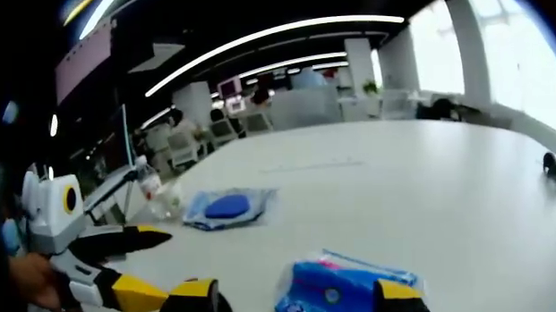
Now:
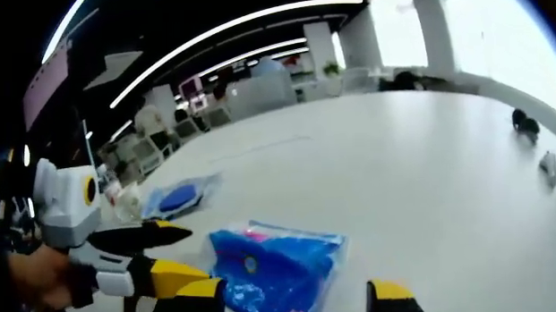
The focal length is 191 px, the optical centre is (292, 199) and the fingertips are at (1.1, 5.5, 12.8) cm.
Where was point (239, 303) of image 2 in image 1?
out of view
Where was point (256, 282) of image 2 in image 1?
[335, 311]
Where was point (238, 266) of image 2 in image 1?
[317, 296]
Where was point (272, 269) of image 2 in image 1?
[354, 301]
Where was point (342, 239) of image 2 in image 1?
[412, 276]
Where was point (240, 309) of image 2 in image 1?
out of view
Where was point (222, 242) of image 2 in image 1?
[305, 273]
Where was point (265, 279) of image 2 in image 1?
[345, 309]
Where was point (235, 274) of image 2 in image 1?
[312, 302]
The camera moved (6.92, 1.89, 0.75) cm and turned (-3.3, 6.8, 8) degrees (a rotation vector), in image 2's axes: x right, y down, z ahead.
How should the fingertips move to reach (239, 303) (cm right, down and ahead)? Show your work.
Match in image 1: out of view, so can't triangulate
Depth ≈ 14.8 cm
Right of the camera ≈ -4.7 cm
Down from the camera ≈ 9.4 cm
From the fingertips = (right, down, depth) - fingertips = (-4.7, 9.4, 14.8) - (1.1, 5.5, 12.8) = (-5.8, 3.9, 2.0) cm
Between the fingers? no
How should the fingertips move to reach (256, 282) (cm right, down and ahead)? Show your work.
Match in image 1: (335, 311)
Lens distortion: too large to triangulate
Depth ≈ 15.9 cm
Right of the camera ≈ -3.2 cm
Down from the camera ≈ 7.5 cm
From the fingertips = (right, down, depth) - fingertips = (-3.2, 7.5, 15.9) - (1.1, 5.5, 12.8) = (-4.3, 2.0, 3.1) cm
Between the fingers? no
